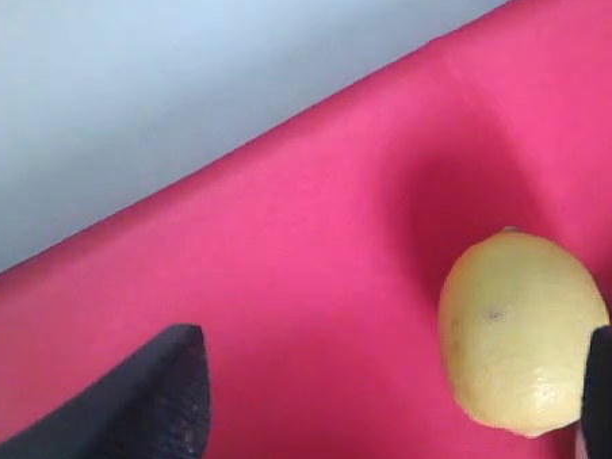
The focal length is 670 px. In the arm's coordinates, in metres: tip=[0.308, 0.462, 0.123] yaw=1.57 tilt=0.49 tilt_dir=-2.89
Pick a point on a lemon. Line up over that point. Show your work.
Lemon: pixel (521, 305)
Spot straight below the gripper: (433, 326)
Error right in the image ≈ 0.028 m
Error up in the image ≈ 0.009 m
Image right, in the arm's axes = (cos(yaw), sin(yaw)) = (cos(1.57), sin(1.57)) = (0.001, 1.000)
Image up, in the arm's axes = (-sin(yaw), cos(yaw)) = (-1.000, 0.001)
Move = error right · image right + error up · image up = 0.028 · (0.001, 1.000) + 0.009 · (-1.000, 0.001) = (-0.009, 0.028) m
New position = tip + move = (0.308, 0.462) + (-0.009, 0.028) = (0.299, 0.490) m
Length of the move = √((-0.009)² + 0.028²) = 0.029 m
Lined up before the move (within 0.02 m)? 0.029 ≥ 0.02, so no
